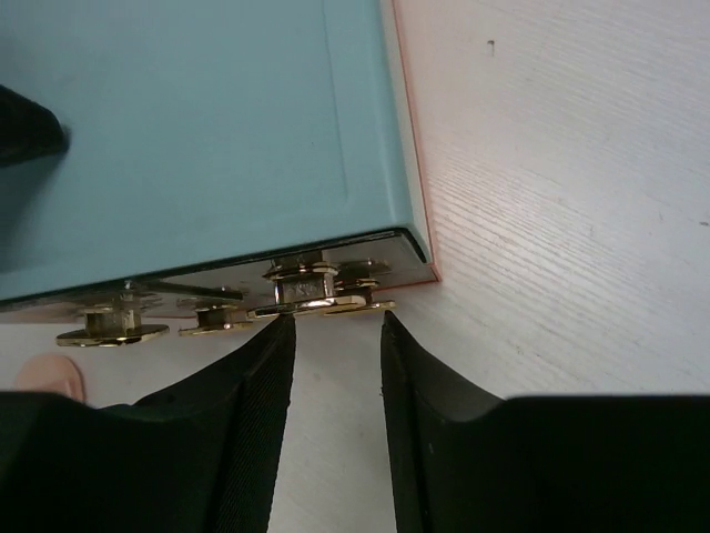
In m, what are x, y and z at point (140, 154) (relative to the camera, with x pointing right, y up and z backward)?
(-0.065, 0.036, -0.130)

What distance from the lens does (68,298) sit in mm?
138

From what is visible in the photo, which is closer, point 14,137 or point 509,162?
point 14,137

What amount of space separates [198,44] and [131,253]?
0.066 meters

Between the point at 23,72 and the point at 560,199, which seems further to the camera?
the point at 560,199

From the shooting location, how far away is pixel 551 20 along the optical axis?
0.249 meters

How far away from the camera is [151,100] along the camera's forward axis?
0.132 m

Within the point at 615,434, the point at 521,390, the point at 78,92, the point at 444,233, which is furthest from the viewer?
the point at 444,233

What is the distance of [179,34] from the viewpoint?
132mm

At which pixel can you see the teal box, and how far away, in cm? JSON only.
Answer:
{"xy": [199, 123], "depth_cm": 12.6}

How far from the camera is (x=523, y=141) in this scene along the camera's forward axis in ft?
0.805

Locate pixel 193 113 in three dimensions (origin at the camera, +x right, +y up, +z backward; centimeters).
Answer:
(-4.8, 4.7, -12.7)

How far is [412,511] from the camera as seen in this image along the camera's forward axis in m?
0.073

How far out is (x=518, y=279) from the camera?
0.237 meters

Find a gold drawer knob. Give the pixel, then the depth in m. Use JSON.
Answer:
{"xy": [305, 291], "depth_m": 0.137}

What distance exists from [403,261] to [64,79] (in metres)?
0.129

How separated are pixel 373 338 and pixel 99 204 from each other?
0.531 feet

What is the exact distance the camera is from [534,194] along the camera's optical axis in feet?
0.790

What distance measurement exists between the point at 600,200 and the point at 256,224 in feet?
0.649
